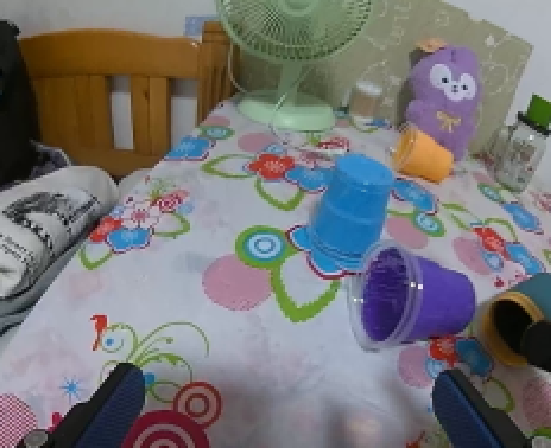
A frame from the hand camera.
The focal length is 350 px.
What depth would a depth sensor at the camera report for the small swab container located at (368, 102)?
Approx. 61.5 cm.

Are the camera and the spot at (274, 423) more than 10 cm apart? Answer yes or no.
Yes.

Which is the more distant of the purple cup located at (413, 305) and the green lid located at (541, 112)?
The green lid.

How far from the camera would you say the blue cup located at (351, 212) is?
Approx. 29.1 cm.

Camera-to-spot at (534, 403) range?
Approx. 20.6 cm.

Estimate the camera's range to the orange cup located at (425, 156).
Approx. 44.8 cm.

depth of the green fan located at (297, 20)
Approx. 40.9 cm.

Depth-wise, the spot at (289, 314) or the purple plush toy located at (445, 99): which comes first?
The spot at (289, 314).

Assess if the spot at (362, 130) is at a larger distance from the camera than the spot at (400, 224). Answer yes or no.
Yes.

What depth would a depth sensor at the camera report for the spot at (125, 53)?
Approx. 63.3 cm.

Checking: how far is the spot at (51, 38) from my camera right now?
Approx. 61.4 cm.

